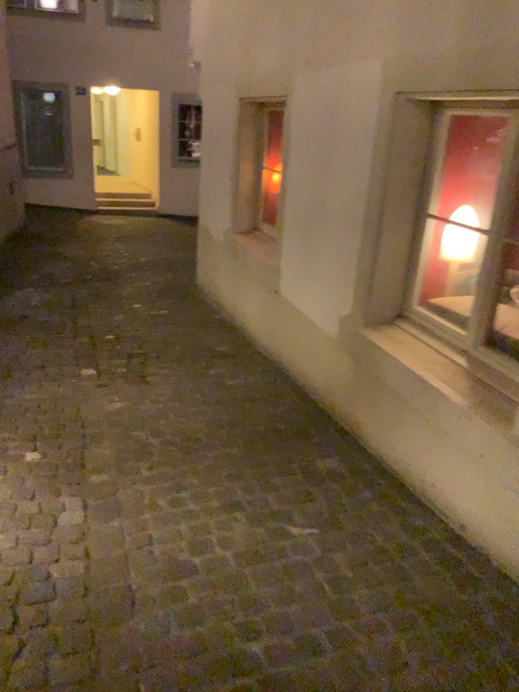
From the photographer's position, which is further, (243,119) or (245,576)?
(243,119)

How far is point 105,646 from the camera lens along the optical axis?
160 cm

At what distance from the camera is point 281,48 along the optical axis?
141 inches

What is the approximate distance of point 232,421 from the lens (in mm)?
3025

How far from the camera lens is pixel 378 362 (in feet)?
8.48

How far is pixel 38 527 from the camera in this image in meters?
2.11

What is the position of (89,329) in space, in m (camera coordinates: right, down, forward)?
(-1.36, -0.07, 4.63)

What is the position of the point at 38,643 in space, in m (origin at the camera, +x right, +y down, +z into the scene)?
(-0.61, 0.84, 1.59)

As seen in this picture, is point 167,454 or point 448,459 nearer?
point 448,459

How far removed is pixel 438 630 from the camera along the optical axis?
64.9 inches

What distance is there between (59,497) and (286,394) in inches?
58.4

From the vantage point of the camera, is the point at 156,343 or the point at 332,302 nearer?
the point at 332,302

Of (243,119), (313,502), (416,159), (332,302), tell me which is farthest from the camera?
(243,119)

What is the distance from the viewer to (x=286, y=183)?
12.0 feet

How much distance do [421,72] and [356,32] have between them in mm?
609

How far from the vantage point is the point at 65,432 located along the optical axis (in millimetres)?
2867

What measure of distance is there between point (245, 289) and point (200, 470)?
2.20 m

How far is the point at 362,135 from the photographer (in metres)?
2.68

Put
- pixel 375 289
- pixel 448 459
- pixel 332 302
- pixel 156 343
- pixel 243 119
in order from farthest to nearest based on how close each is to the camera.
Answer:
pixel 243 119, pixel 156 343, pixel 332 302, pixel 375 289, pixel 448 459

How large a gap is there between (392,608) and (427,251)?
1632 millimetres

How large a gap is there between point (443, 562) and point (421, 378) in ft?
2.23

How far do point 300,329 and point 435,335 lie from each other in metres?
1.11

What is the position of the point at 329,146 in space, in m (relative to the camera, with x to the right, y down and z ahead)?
(0.37, -1.01, 3.03)
